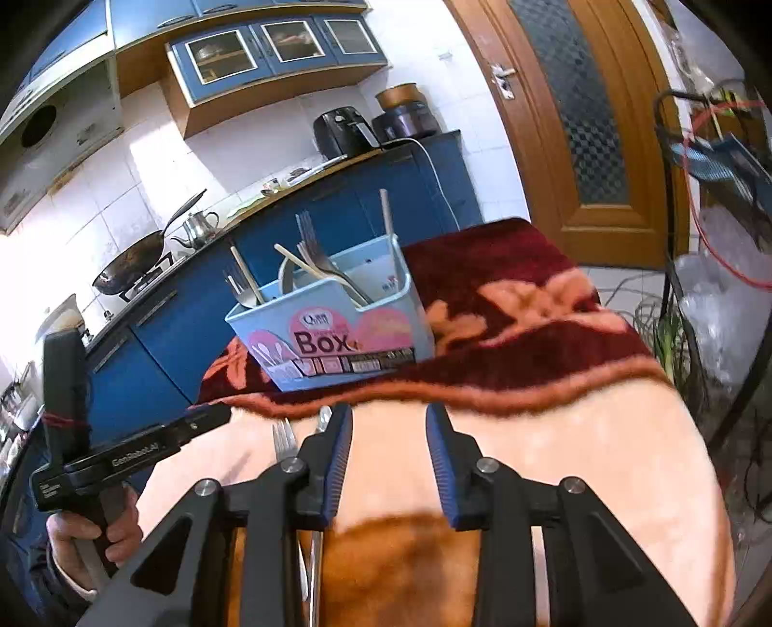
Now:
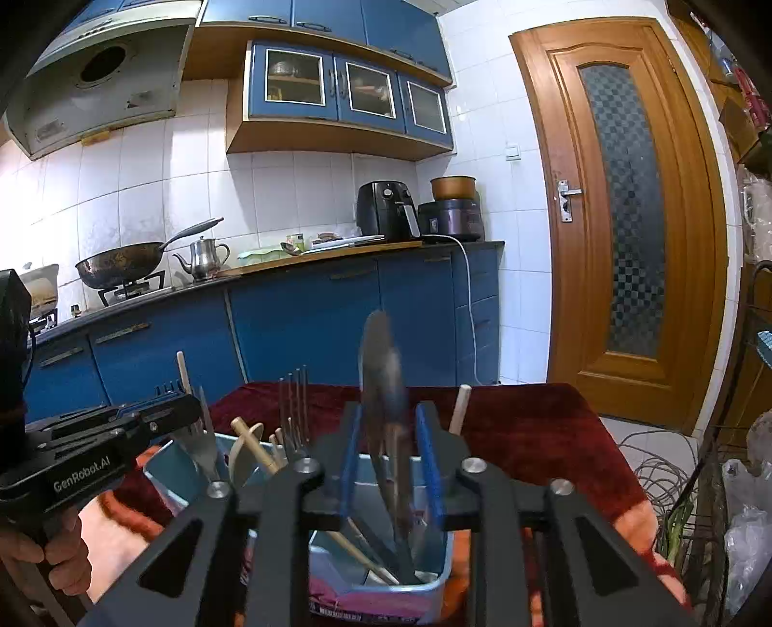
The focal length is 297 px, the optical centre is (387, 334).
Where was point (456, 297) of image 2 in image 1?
[428, 188]
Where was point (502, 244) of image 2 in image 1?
[458, 132]
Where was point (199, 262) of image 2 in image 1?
[195, 234]
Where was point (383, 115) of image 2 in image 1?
[313, 56]
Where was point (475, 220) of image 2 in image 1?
[426, 118]
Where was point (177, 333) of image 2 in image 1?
[201, 290]
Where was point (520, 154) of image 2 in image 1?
[450, 51]
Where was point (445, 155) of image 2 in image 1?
[382, 70]
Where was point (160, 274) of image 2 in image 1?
[167, 256]
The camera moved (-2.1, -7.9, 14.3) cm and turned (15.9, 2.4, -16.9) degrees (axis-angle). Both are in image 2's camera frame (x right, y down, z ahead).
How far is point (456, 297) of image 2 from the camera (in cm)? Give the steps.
Same point in image 1: (428, 188)
Lens distortion: too large to triangulate
Depth by eye ≈ 120.0 cm
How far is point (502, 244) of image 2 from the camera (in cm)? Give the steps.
Same point in image 1: (458, 132)
Lens distortion: too large to triangulate
Depth by eye ≈ 135.5 cm
